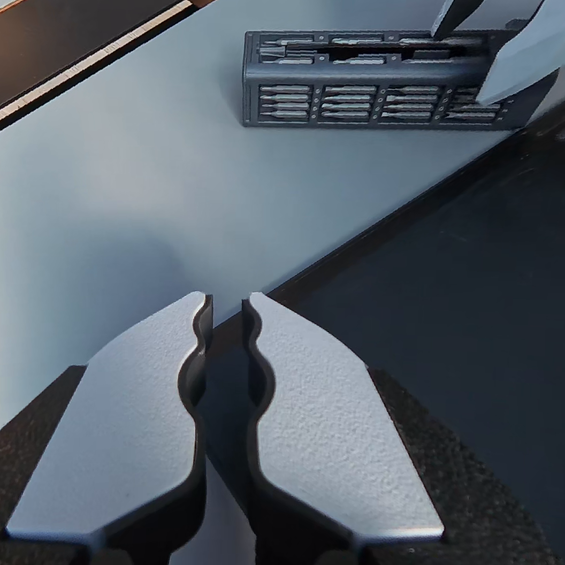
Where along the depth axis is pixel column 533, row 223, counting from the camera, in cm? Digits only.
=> 24.6
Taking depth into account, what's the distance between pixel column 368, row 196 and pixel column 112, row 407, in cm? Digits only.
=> 21.7
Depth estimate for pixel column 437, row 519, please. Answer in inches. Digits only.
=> 2.5
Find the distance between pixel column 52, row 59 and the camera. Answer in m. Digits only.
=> 0.312
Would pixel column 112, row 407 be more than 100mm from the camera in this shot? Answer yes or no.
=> no
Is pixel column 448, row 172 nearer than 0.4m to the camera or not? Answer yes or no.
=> yes
